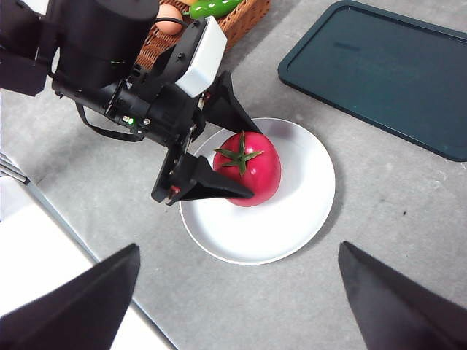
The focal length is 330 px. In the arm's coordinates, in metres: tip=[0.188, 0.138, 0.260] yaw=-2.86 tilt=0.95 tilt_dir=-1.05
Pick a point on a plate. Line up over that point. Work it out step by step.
Plate: pixel (306, 196)
Where the gripper would land: (314, 326)
Offset right in the picture: about 0.007 m (measured parallel to the ground, though from here the point appears left of the landing spot)
Offset up in the picture: about 0.132 m
Picture right, in the arm's axes = (cos(yaw), sin(yaw)) = (cos(-2.86), sin(-2.86)) = (-0.961, -0.278)
Picture up, in the arm's axes = (-sin(yaw), cos(yaw)) = (0.278, -0.961)
Move = offset right * picture right + offset up * picture up = 0.007 * (-0.961, -0.278) + 0.132 * (0.278, -0.961) = (0.030, -0.129) m
Goal = tip + move = (0.188, 0.138) + (0.030, -0.129) = (0.218, 0.009) m
Distance to move = sqrt(0.030^2 + (-0.129)^2) = 0.132 m
Already lined up (within 0.02 m)? 0.132 >= 0.02, so no
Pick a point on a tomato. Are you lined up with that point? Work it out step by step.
Tomato: pixel (252, 170)
Where the gripper would land: (314, 326)
Offset right in the picture: about -0.037 m
Offset up in the picture: about 0.132 m
Picture right, in the arm's axes = (cos(yaw), sin(yaw)) = (cos(-2.86), sin(-2.86)) = (-0.961, -0.278)
Picture up, in the arm's axes = (-sin(yaw), cos(yaw)) = (0.278, -0.961)
Move = offset right * picture right + offset up * picture up = -0.037 * (-0.961, -0.278) + 0.132 * (0.278, -0.961) = (0.072, -0.117) m
Goal = tip + move = (0.188, 0.138) + (0.072, -0.117) = (0.260, 0.021) m
Distance to move = sqrt(0.072^2 + (-0.117)^2) = 0.137 m
Lined up (within 0.02 m)? 0.137 >= 0.02, so no
